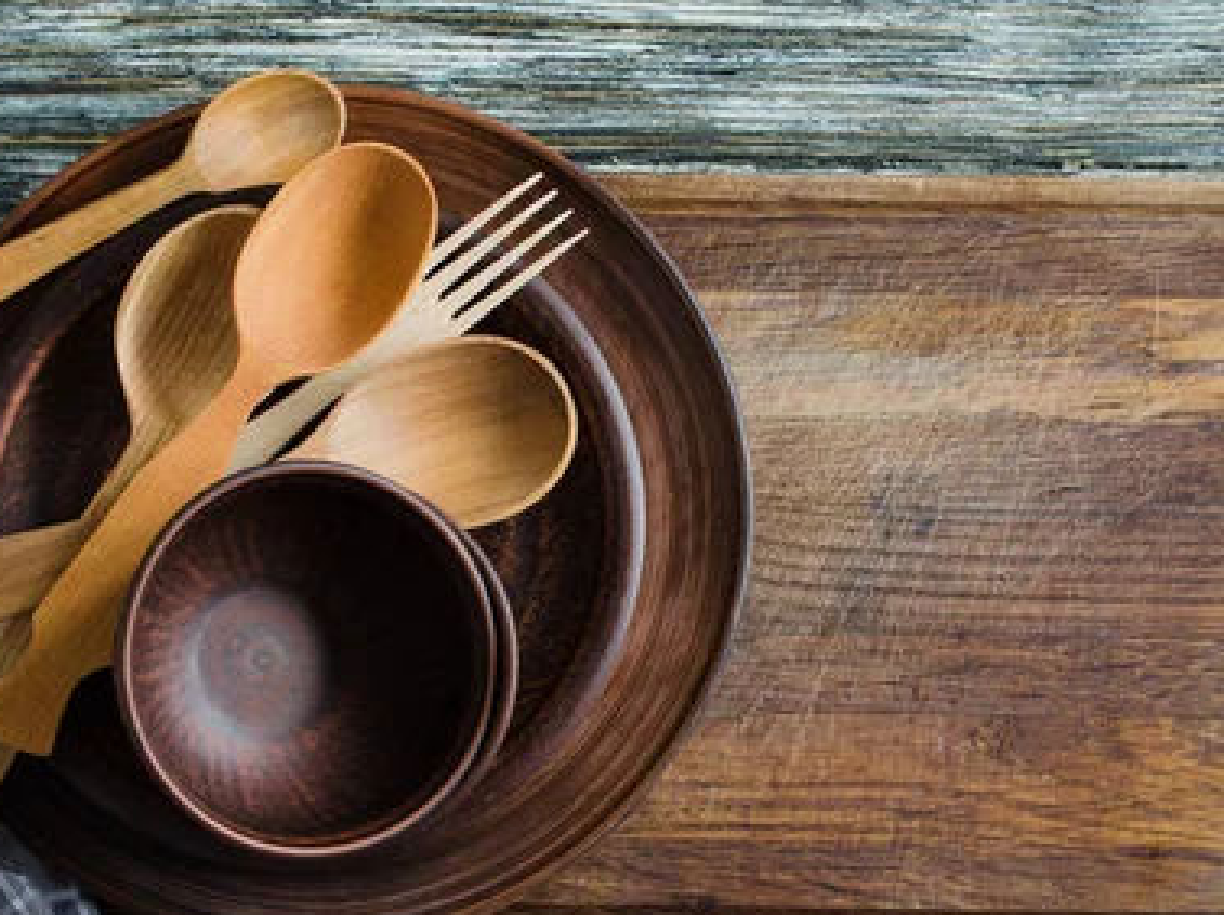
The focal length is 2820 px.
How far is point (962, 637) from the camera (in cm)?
81.0
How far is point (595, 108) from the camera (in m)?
0.848
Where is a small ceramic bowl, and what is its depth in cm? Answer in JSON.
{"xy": [313, 660], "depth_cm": 76.1}
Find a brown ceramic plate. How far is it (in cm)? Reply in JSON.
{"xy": [556, 562], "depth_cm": 77.2}
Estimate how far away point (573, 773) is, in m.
0.774
